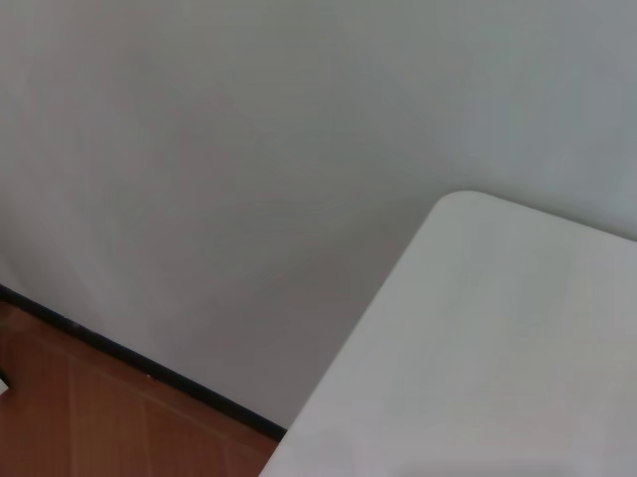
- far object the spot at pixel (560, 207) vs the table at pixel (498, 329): spot at pixel (560, 207)
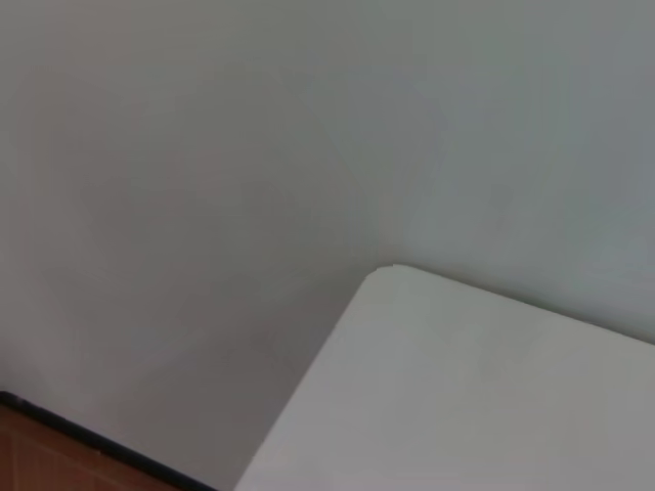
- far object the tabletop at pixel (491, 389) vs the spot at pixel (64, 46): spot at pixel (64, 46)
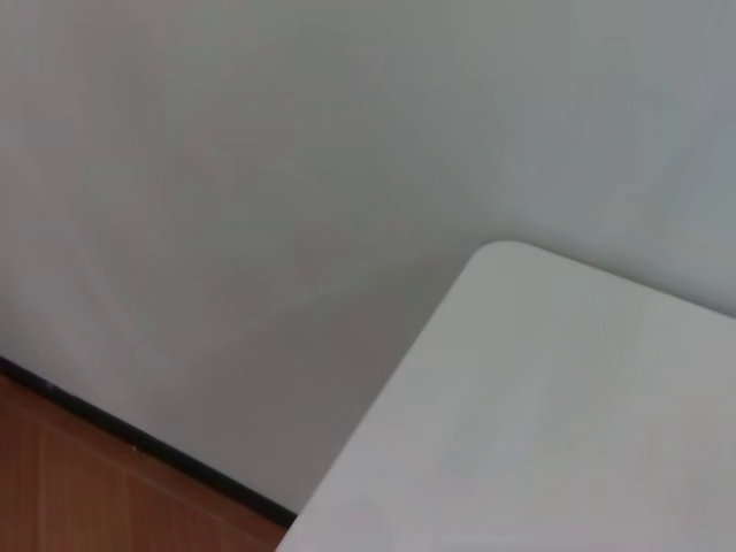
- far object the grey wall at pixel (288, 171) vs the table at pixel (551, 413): grey wall
